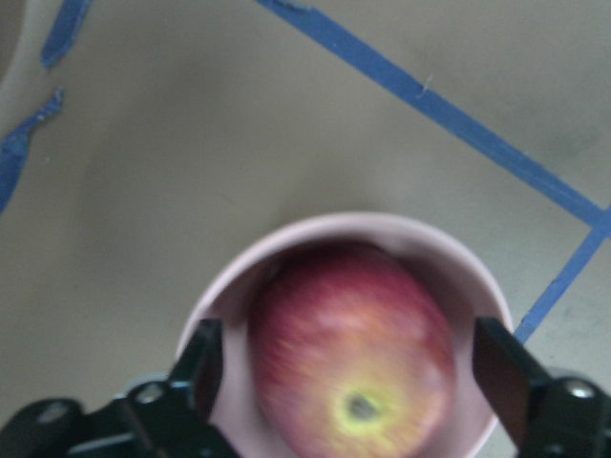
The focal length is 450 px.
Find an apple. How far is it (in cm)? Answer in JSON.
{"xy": [350, 338], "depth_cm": 14.1}
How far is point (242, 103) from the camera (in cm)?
17.6
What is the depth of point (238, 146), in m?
0.181
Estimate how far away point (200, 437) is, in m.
0.080
